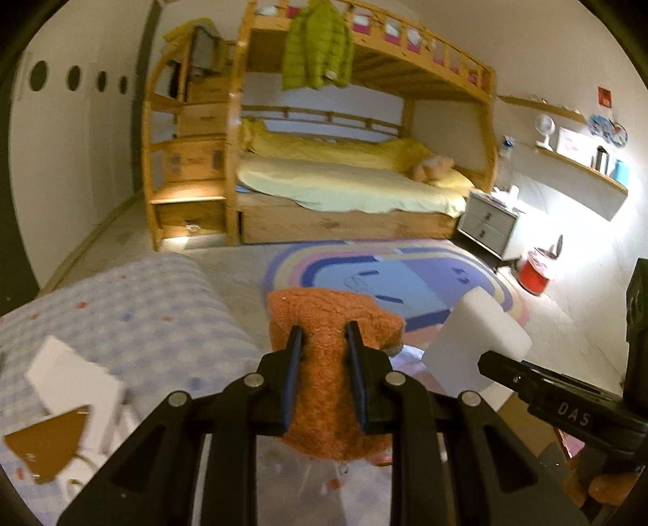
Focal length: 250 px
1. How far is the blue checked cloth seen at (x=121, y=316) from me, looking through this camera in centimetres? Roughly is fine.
23 cm
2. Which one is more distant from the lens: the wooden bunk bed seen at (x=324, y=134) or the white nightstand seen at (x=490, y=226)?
the wooden bunk bed
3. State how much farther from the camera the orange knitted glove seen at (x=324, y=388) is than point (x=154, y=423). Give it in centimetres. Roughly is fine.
4 cm
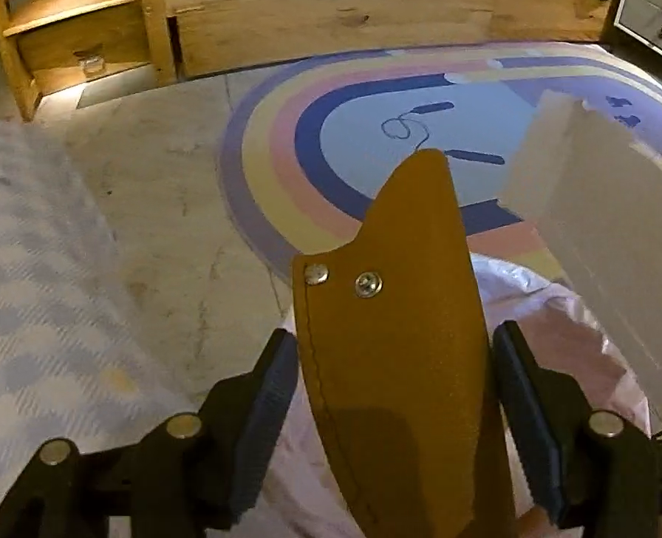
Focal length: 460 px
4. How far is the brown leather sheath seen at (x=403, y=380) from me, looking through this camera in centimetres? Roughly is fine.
11 cm
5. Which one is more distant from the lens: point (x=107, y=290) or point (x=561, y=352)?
point (x=561, y=352)
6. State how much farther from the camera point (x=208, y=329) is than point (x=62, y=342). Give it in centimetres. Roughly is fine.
48 cm
